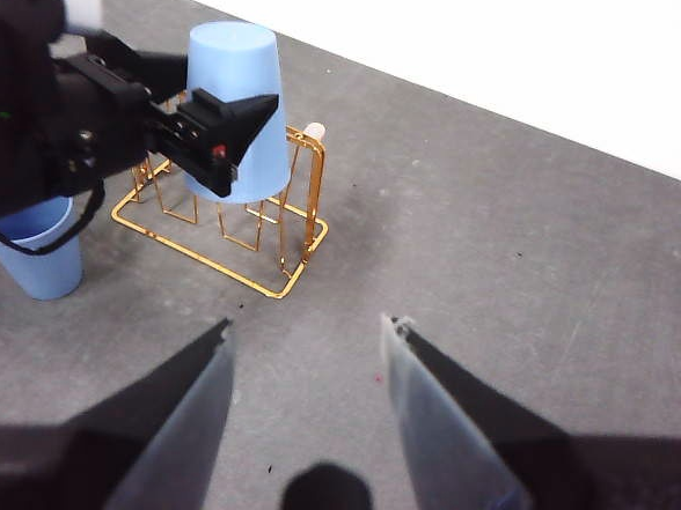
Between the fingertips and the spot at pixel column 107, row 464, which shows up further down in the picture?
the spot at pixel column 107, row 464
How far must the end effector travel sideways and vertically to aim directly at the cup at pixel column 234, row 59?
left 5.0 centimeters; up 5.5 centimeters
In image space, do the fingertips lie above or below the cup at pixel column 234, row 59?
below
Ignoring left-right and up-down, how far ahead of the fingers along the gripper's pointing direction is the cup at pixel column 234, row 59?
21.5 centimeters
